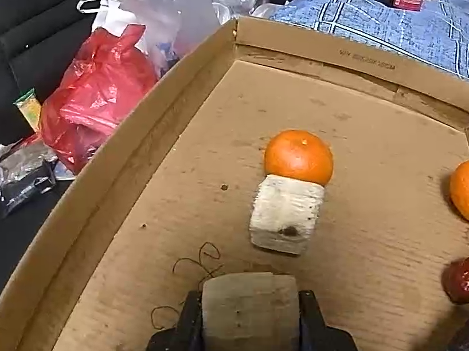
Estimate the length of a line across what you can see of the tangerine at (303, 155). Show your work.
Real size: about 3.3 cm
Opposite edges: (265, 148), (333, 162)
Size in pixels = sqrt((333 - 265)^2 + (162 - 148)^2) = 69 px
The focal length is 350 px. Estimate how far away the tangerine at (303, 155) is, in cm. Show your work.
Distance from the camera = focal length * real size / size in pixels = 350 * 3.3 / 69 = 16.7 cm
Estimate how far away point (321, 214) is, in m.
0.170
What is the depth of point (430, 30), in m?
0.324
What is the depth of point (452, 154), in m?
0.216
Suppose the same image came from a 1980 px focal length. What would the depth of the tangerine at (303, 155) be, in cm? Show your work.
Distance from the camera = focal length * real size / size in pixels = 1980 * 3.3 / 69 = 94.7 cm
